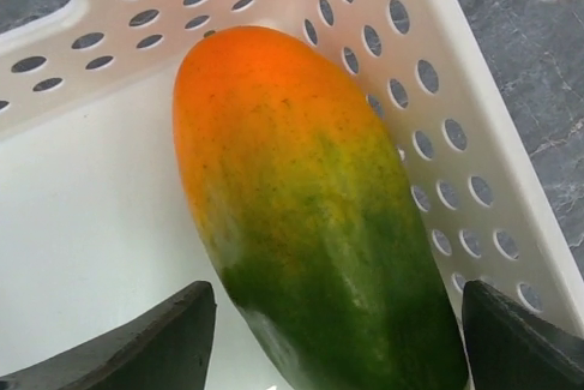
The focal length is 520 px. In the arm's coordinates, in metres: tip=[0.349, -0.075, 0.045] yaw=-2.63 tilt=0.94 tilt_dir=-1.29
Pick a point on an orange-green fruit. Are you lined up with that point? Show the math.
Orange-green fruit: at (306, 215)
Where the gripper would land if lowered vertically: (338, 290)
Offset right in the image ≈ -0.016 m
Offset up in the image ≈ 0.020 m
Image right, in the arm's axes = (cos(yaw), sin(yaw)) = (cos(-2.63), sin(-2.63)) = (-0.872, -0.490)
Image up, in the arm's axes = (-sin(yaw), cos(yaw)) = (0.490, -0.872)
Move = offset right * image right + offset up * image up = -0.016 * (-0.872, -0.490) + 0.020 * (0.490, -0.872) = (0.024, -0.010) m
Target = tip + move = (0.349, -0.075) + (0.024, -0.010) = (0.373, -0.085) m
Distance to move = sqrt(0.024^2 + (-0.010)^2) = 0.026 m
Lined up (within 0.02 m)? 0.026 >= 0.02, so no
